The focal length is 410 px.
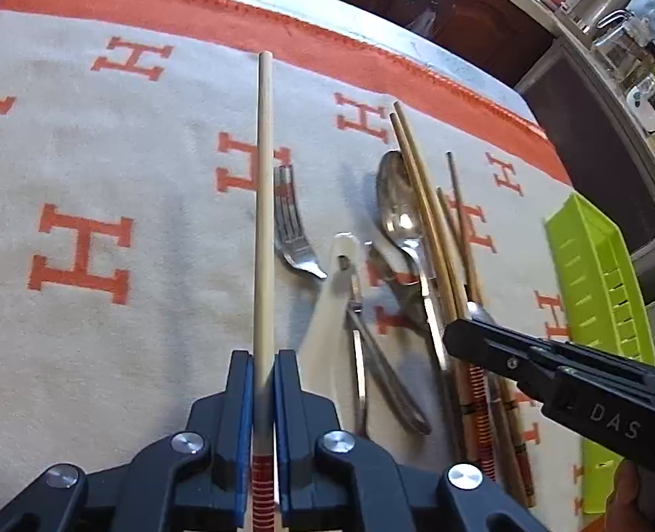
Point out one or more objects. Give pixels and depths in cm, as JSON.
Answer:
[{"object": "cloth", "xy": [9, 206], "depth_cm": 15.0}]

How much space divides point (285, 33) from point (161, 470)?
351mm

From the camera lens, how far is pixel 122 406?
14.3 cm

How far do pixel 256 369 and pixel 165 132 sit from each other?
16.1cm

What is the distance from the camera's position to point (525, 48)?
91.1cm

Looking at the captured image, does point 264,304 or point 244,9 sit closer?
point 264,304

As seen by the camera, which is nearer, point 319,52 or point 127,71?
point 127,71

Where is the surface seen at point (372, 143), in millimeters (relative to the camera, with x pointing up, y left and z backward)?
(90, -35, -296)

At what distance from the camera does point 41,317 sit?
140 mm

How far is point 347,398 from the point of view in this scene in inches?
7.62

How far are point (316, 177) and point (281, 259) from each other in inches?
2.68

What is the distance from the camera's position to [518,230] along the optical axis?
347mm

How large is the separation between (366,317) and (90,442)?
0.492 ft

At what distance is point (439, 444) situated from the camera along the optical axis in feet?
0.678

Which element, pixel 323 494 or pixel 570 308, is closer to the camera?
pixel 323 494

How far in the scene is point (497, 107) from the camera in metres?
0.473

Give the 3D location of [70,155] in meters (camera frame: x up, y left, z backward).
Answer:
(0.058, 0.132, -0.177)

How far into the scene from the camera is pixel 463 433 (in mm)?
194
